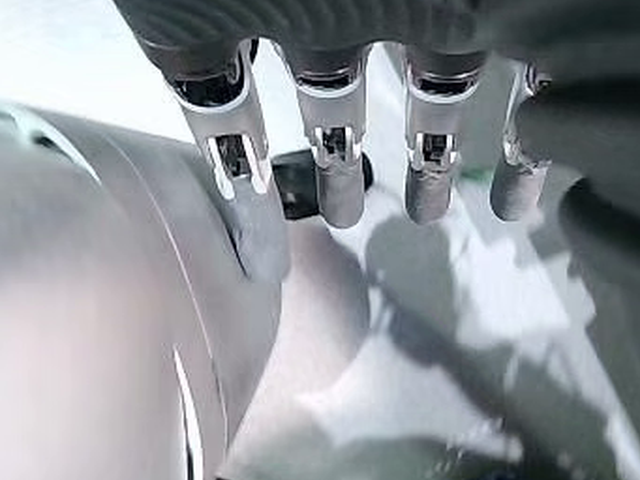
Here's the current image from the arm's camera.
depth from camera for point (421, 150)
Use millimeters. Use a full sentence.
Point (421, 150) is at a depth of 175 mm.
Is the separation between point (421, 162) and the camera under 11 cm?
no
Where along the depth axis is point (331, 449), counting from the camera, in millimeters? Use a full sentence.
From where the picture was taken, point (331, 449) is about 623 mm away.
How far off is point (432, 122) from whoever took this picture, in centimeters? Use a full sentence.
From the lens, point (432, 122) is about 16.5 cm away.
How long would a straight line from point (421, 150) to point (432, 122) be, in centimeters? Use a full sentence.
The Euclidean distance from point (421, 150) to point (432, 122) measures 1.2 cm.
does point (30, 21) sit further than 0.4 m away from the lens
yes
